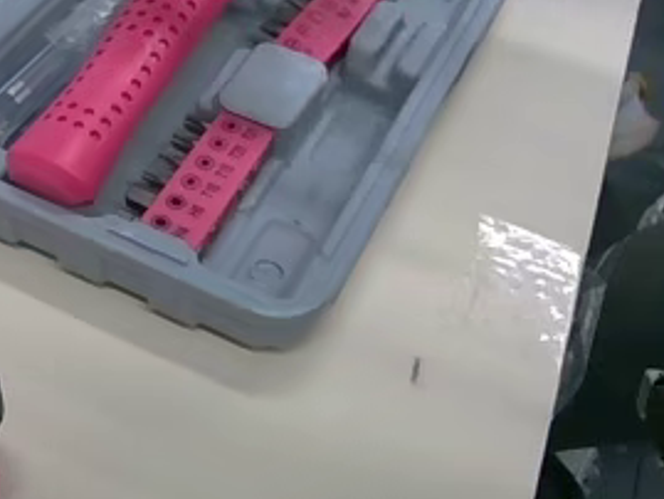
- What's the distance from my viewpoint to the point at (643, 260)? Roughly is fine.
- Around 0.47 m.
- the depth at the point at (267, 263)? Roughly is fine.
- Around 0.24 m.
- How far is the point at (174, 282) away from the point at (164, 490)? Roughly is fine.
- Around 0.05 m.
- Depth check: is the point at (174, 282) in front of the point at (568, 310) from the camera's point of view?
- Yes.
- how far is the point at (267, 263) from the point at (643, 260) in real life
Roughly is fine.
- Around 0.28 m.
- What's the camera depth reading for the point at (164, 490)? Roughly is fine.
- Around 0.20 m.
